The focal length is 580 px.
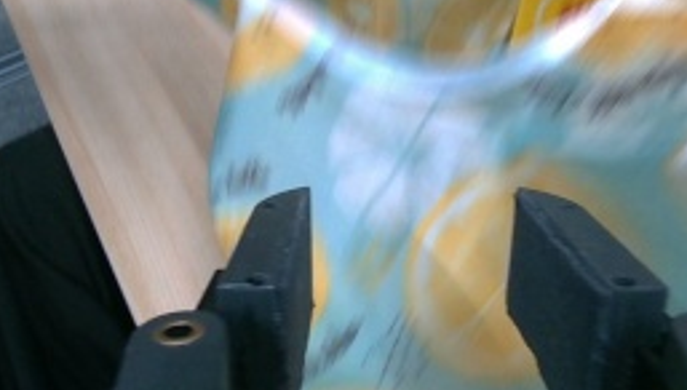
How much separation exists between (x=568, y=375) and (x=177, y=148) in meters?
0.218

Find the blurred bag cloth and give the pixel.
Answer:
[426, 118]

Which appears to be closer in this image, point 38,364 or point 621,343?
point 621,343

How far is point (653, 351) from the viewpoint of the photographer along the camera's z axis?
7.0 cm

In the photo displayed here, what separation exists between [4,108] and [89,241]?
3.420 ft

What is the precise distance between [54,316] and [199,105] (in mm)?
134

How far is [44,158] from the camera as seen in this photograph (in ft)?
1.165

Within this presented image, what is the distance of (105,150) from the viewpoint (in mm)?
268

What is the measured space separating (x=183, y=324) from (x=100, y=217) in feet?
0.635

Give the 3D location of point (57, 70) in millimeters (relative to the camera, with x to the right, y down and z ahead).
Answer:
(-148, -64, 305)

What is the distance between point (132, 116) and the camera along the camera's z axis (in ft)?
0.916

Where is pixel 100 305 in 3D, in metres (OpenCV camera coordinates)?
(-0.129, 0.059, 0.311)

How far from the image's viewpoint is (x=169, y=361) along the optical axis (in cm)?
6.3

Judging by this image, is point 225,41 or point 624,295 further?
point 225,41

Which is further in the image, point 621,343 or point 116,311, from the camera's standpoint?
point 116,311

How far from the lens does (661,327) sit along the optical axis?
0.229 feet

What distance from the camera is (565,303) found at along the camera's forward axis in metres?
0.079

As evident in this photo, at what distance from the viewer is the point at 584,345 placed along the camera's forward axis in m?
0.074
